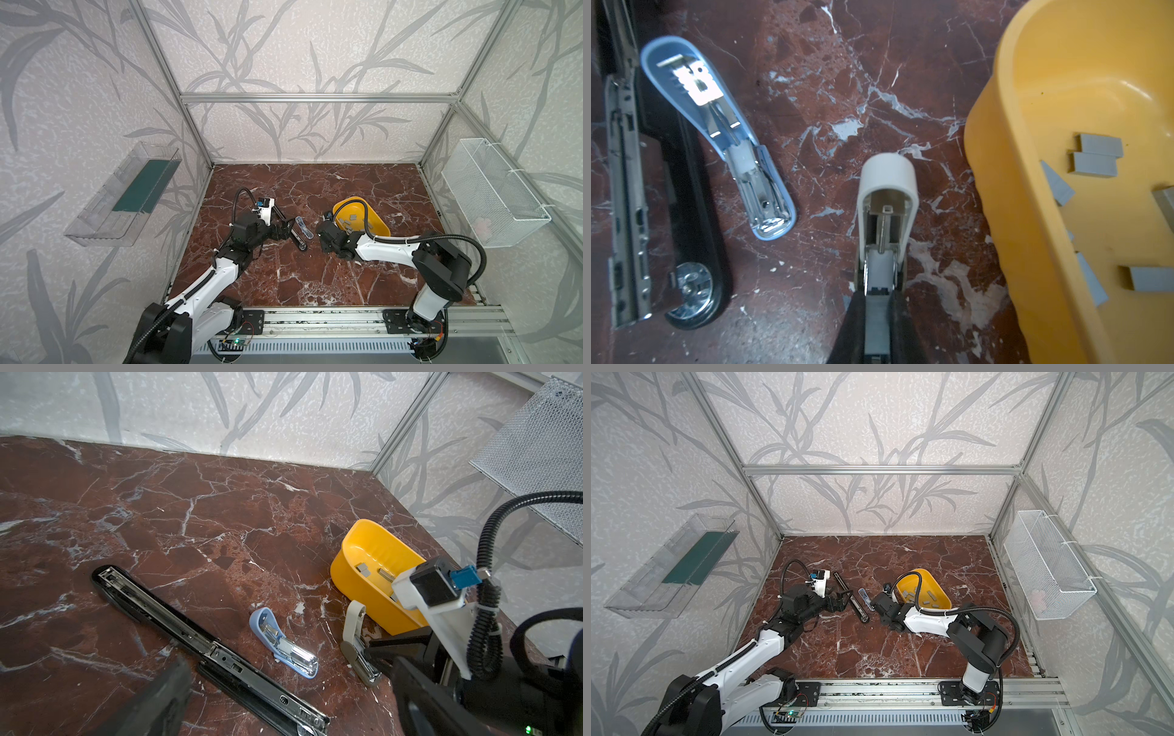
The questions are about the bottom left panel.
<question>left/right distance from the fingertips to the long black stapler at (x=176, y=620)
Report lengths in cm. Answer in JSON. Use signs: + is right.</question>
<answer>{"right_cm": -12}</answer>
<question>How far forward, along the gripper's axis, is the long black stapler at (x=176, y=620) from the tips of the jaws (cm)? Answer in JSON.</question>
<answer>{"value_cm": 10}</answer>
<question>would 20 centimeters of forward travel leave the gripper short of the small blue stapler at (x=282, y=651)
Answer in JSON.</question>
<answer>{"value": false}</answer>
